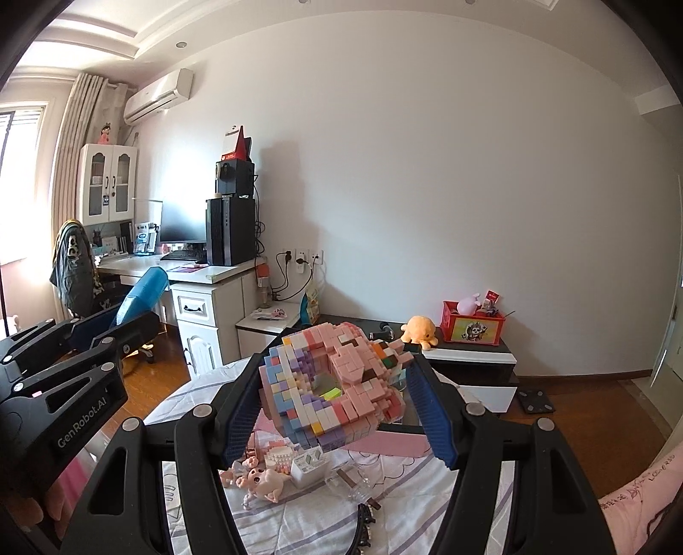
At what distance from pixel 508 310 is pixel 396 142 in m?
1.191

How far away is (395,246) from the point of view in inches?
56.24

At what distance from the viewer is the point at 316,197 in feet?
4.766

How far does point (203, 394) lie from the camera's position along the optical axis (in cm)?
38.6

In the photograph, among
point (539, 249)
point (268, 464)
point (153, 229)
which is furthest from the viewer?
point (153, 229)

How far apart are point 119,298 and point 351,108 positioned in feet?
6.404

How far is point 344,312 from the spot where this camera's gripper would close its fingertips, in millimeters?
1457

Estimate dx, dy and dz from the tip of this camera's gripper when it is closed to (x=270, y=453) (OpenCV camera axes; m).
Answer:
(-0.079, 0.155, 0.136)

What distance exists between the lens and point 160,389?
4.287ft

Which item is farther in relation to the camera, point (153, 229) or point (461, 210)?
point (153, 229)

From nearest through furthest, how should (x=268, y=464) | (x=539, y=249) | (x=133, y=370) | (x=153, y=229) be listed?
(x=268, y=464) < (x=539, y=249) < (x=133, y=370) < (x=153, y=229)

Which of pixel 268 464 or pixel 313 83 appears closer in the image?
pixel 268 464

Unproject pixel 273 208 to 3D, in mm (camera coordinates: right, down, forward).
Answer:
(-385, -510, 1522)

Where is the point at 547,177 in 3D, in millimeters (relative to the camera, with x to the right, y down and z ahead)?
(1295, -703, 1106)

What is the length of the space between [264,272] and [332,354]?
1.479m

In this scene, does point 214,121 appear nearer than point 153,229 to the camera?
Yes

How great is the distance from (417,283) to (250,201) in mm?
1067

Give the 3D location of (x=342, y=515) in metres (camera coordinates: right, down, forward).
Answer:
(0.006, 0.239, 0.207)

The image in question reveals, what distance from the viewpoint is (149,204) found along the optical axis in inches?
69.04

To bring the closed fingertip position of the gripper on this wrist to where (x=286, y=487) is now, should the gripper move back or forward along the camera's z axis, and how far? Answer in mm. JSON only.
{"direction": "forward", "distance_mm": 112}

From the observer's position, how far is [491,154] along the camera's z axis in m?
1.173

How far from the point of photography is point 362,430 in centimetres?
8.7

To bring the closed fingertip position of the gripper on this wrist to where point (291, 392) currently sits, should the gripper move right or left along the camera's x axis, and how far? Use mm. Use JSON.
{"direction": "left", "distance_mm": 18}

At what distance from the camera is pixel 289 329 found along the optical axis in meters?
1.316

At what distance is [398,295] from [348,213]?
54.6 cm

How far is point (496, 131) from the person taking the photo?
1123 millimetres

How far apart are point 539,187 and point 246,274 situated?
1.822 meters
